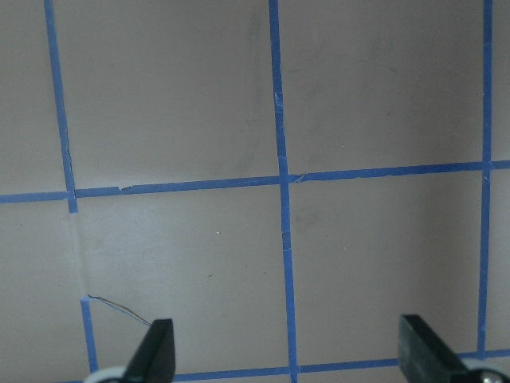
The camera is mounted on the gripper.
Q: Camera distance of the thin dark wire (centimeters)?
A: about 44.6 cm
